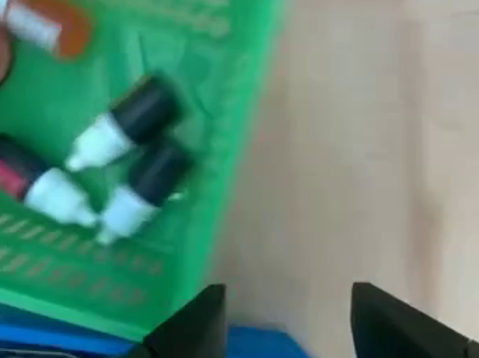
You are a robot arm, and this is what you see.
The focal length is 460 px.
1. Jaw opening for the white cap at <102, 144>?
1.4 cm
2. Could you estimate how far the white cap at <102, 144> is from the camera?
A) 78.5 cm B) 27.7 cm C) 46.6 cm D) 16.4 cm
D)
